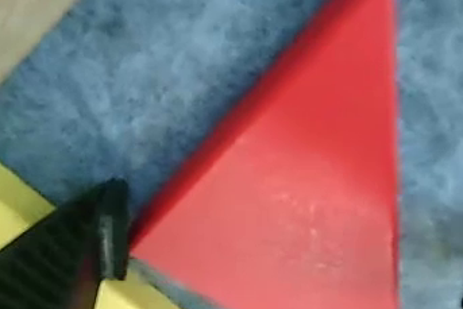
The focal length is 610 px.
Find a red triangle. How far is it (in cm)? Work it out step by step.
Location: (325, 127)
Edges: (172, 177), (398, 177)
Apparent size = 398 - 172 = 226 px
Real size ≈ 3.8 cm
Depth = focal length · real size / apparent size = 610 · 3.8 / 226 = 10.3 cm
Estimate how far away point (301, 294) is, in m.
0.115
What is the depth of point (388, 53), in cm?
8.9
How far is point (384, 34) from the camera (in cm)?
8.8
